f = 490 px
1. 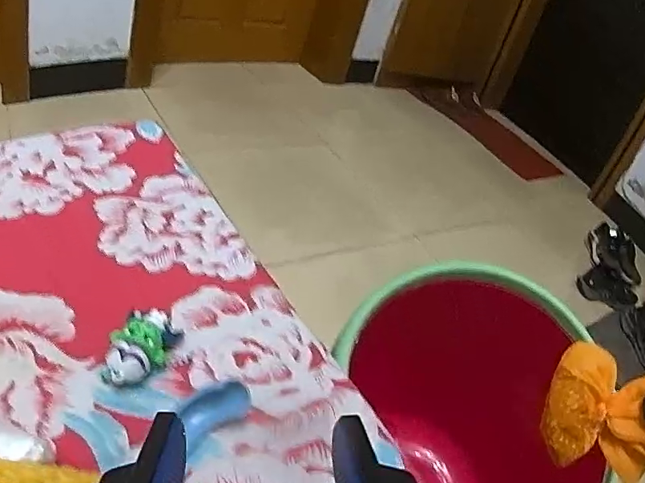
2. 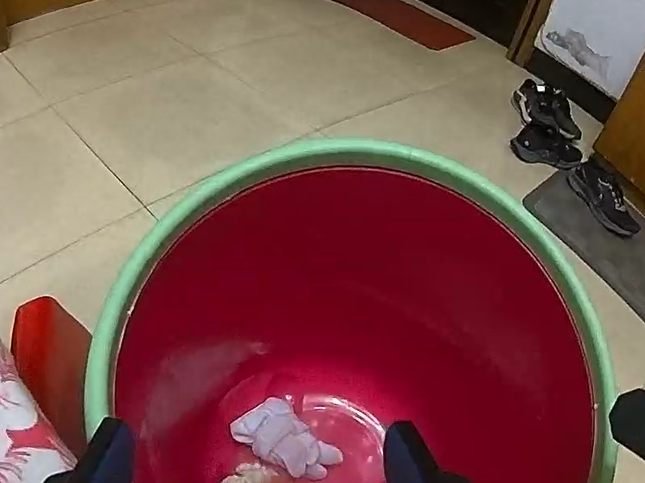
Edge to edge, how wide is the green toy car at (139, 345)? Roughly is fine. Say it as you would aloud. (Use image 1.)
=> One inch.
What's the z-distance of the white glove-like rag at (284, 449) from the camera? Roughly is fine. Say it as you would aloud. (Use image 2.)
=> Fifteen inches.
